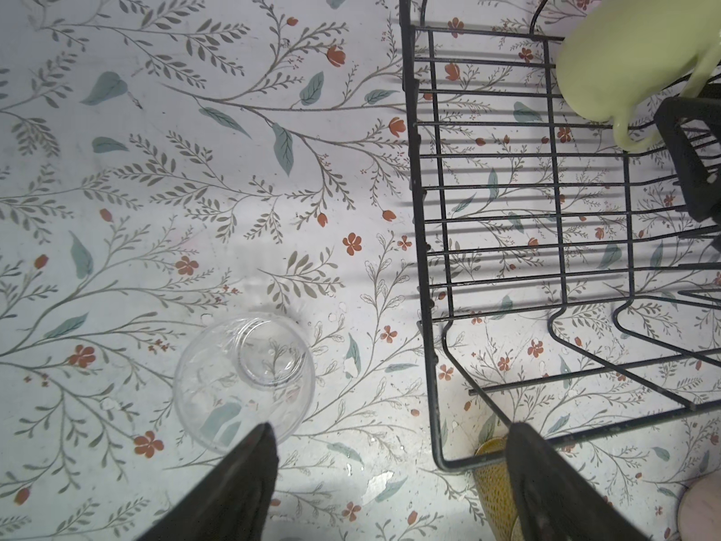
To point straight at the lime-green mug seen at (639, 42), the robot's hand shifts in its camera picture up.
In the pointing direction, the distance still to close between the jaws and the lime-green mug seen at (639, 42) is nineteen centimetres.
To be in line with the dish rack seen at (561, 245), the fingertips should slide fourteen centimetres right.
